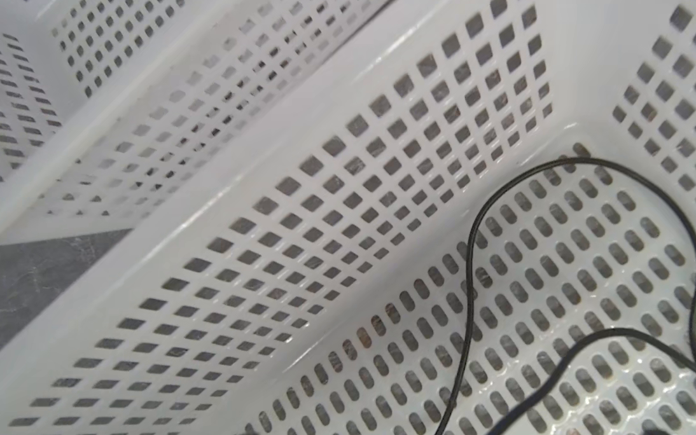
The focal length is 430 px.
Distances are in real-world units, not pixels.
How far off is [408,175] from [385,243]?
0.039 m

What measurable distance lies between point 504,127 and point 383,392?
0.134m

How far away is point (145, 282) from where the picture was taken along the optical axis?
0.165 m

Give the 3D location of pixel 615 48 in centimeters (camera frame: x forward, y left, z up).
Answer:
(15.4, -10.8, 6.5)

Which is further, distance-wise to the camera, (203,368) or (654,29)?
(203,368)

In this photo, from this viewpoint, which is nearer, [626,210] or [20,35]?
[626,210]

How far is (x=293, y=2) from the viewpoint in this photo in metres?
0.204

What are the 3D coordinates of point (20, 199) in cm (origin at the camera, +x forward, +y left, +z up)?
(18.6, 11.5, 0.6)

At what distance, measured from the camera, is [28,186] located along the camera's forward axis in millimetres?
184

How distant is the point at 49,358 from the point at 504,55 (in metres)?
0.190

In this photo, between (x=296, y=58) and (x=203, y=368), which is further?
(x=296, y=58)

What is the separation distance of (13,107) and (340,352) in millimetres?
244

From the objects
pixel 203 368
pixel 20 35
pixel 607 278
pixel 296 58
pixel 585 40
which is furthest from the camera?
pixel 20 35

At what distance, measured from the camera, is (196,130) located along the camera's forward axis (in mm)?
238

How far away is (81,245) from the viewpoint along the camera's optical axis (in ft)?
1.052

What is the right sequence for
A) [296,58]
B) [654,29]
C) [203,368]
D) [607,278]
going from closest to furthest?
[654,29] → [607,278] → [203,368] → [296,58]

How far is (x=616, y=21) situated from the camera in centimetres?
14.6

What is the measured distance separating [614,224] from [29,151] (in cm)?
32.3

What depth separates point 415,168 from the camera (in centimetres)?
18.2

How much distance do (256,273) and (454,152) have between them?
0.096 meters

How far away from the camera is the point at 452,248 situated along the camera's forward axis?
0.213 metres

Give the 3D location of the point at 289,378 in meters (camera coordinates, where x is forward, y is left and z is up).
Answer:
(0.237, 0.028, -0.079)

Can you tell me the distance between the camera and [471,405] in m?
0.195
